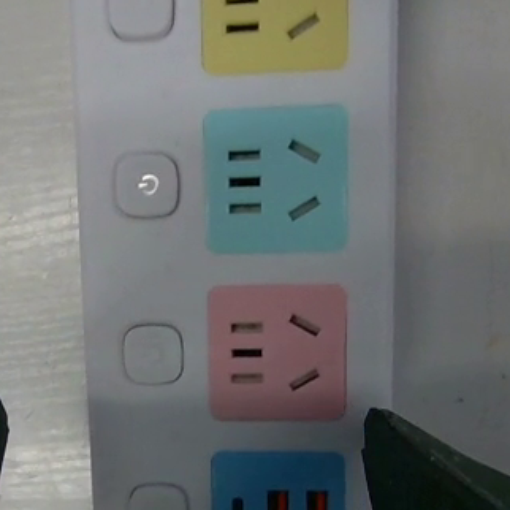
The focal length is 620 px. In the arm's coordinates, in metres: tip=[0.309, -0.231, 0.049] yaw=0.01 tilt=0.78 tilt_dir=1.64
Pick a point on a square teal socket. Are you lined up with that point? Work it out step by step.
Square teal socket: at (276, 160)
Going straight down, the gripper lands at: (188, 411)
Error right in the picture ≈ 0.021 m
Error up in the picture ≈ 0.062 m
Picture right, in the arm's axes = (cos(yaw), sin(yaw)) = (cos(0.01), sin(0.01)) = (1.000, 0.010)
Picture up, in the arm's axes = (-sin(yaw), cos(yaw)) = (-0.010, 1.000)
Move = error right × picture right + error up × picture up = 0.021 × (1.000, 0.010) + 0.062 × (-0.010, 1.000) = (0.020, 0.062) m
Target = tip + move = (0.309, -0.231) + (0.020, 0.062) = (0.329, -0.169) m
Distance to move = √(0.020² + 0.062²) = 0.065 m
Lined up (within 0.02 m)? 0.065 ≥ 0.02, so no
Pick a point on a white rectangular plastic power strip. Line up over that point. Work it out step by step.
White rectangular plastic power strip: at (236, 81)
Going straight down, the gripper lands at: (188, 411)
Error right in the picture ≈ 0.012 m
Error up in the picture ≈ 0.080 m
Picture right, in the arm's axes = (cos(yaw), sin(yaw)) = (cos(0.01), sin(0.01)) = (1.000, 0.010)
Picture up, in the arm's axes = (-sin(yaw), cos(yaw)) = (-0.010, 1.000)
Move = error right × picture right + error up × picture up = 0.012 × (1.000, 0.010) + 0.080 × (-0.010, 1.000) = (0.011, 0.080) m
Target = tip + move = (0.309, -0.231) + (0.011, 0.080) = (0.320, -0.151) m
Distance to move = √(0.011² + 0.080²) = 0.081 m
Lined up before the move (within 0.02 m)? 0.081 ≥ 0.02, so no
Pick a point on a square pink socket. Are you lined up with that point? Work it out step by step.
Square pink socket: at (279, 334)
Going straight down, the gripper lands at: (188, 411)
Error right in the picture ≈ 0.022 m
Error up in the picture ≈ 0.020 m
Picture right, in the arm's axes = (cos(yaw), sin(yaw)) = (cos(0.01), sin(0.01)) = (1.000, 0.010)
Picture up, in the arm's axes = (-sin(yaw), cos(yaw)) = (-0.010, 1.000)
Move = error right × picture right + error up × picture up = 0.022 × (1.000, 0.010) + 0.020 × (-0.010, 1.000) = (0.022, 0.020) m
Target = tip + move = (0.309, -0.231) + (0.022, 0.020) = (0.331, -0.211) m
Distance to move = √(0.022² + 0.020²) = 0.030 m
Lined up (within 0.02 m)? 0.030 ≥ 0.02, so no
